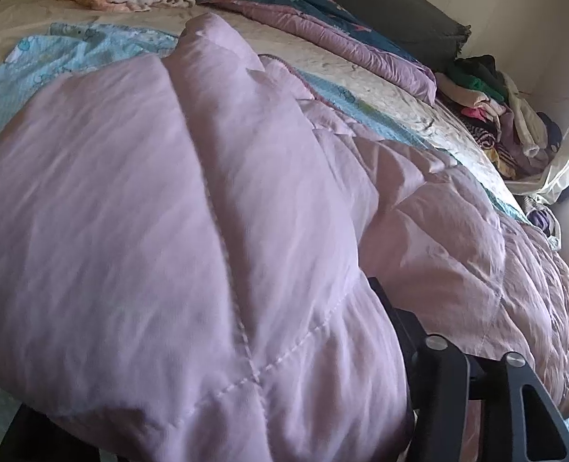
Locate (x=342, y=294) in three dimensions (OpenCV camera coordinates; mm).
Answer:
(15, 17, 74)

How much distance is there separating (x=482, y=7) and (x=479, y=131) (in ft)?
3.99

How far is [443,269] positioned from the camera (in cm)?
10.9

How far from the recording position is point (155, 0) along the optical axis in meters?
0.69

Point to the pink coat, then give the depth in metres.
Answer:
(155,218), 0.058 metres

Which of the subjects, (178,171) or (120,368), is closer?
(120,368)

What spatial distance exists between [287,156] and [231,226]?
0.090 feet

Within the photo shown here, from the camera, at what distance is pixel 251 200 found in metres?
0.07

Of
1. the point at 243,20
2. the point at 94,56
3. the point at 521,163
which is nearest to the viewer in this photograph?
the point at 94,56

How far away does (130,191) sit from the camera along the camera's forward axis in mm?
58

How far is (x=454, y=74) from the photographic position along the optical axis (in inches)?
59.59

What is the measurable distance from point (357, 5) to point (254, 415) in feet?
6.78

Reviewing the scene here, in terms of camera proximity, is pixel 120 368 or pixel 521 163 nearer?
pixel 120 368

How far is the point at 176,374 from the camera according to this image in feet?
0.16

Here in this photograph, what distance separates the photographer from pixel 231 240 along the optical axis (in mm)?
65

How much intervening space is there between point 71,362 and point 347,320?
0.210ft

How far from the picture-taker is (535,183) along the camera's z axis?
131.0 cm

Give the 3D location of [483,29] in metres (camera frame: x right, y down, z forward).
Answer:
(1.601, -1.587, 1.485)
